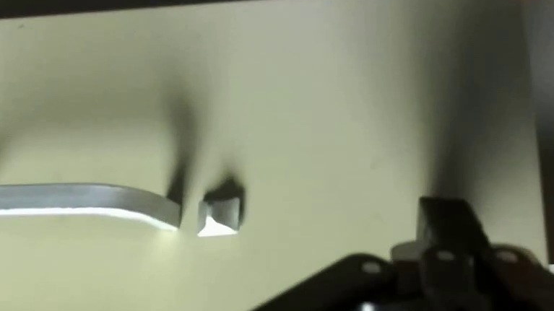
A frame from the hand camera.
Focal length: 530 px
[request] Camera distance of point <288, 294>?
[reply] 106 mm.
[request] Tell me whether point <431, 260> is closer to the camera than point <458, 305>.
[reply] No.
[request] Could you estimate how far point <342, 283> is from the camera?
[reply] 112 mm.
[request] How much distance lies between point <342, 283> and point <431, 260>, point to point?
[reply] 24 mm.
